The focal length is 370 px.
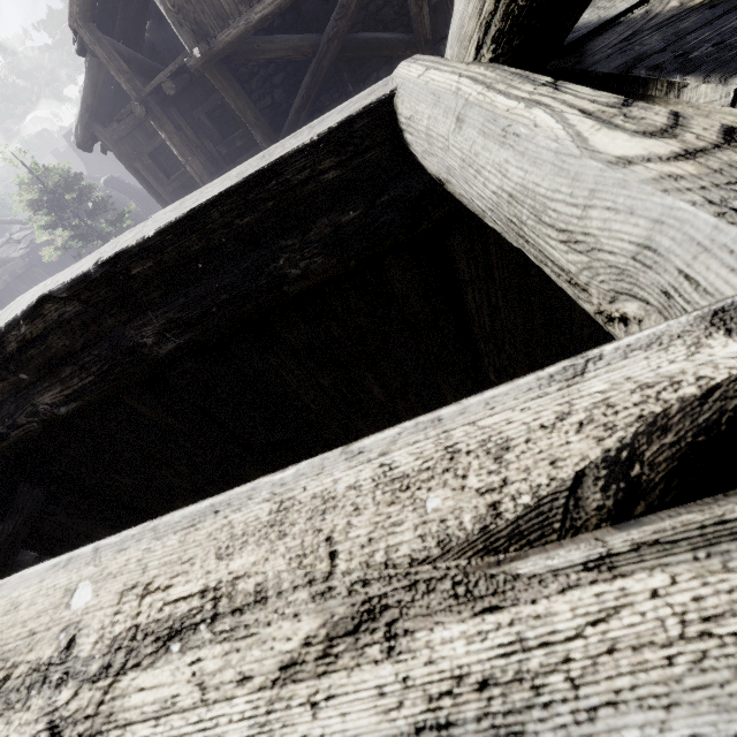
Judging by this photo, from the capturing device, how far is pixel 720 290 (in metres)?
0.52

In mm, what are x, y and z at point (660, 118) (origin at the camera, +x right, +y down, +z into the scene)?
(556, -477, 702)

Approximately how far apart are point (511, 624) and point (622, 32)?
1973 millimetres

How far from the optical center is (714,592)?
33 cm

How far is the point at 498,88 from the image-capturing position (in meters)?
1.09

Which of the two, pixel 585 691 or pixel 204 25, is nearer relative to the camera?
pixel 585 691

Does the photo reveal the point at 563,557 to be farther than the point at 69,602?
No

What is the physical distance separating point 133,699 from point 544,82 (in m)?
1.54

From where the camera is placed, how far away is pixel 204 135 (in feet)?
39.7

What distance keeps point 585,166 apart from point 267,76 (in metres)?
11.6

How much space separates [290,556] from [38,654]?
0.48 m

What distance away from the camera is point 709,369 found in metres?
0.45

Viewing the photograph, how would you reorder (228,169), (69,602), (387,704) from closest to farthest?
(387,704) < (69,602) < (228,169)

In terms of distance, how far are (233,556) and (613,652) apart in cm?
51

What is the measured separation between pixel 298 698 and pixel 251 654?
0.09 meters

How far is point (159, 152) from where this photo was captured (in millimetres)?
14695

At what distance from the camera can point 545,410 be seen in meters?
0.51

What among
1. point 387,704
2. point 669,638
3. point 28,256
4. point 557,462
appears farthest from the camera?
point 28,256

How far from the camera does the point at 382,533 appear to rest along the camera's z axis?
20.1 inches

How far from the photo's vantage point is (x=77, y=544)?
3578 mm

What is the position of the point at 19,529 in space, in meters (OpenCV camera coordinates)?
(-2.90, 1.34, 3.06)

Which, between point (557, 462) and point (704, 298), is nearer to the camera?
point (557, 462)

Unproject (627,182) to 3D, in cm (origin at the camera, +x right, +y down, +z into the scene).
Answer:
(47, -34, 67)
